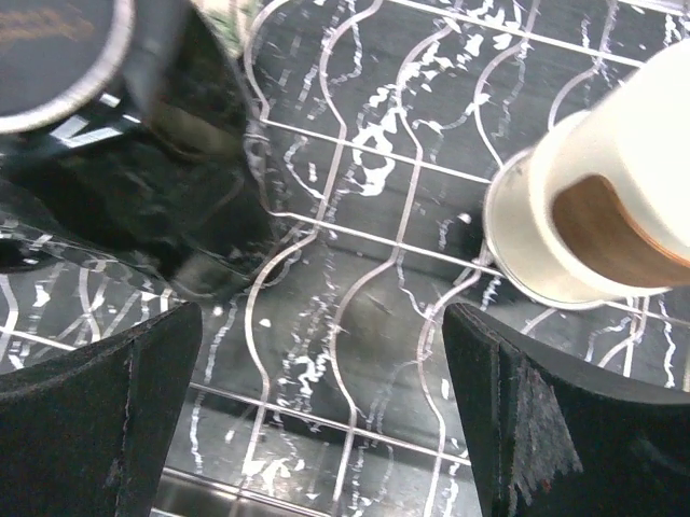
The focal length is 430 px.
deeper of the point at [17, 387] and the point at [509, 285]:
The point at [509, 285]
nearer the camera, the point at [458, 279] or the point at [109, 112]:
The point at [109, 112]
direct distance the point at [17, 387]–the point at [533, 330]:
0.23 meters
lens-to-point at [2, 128] distance:
0.07 meters
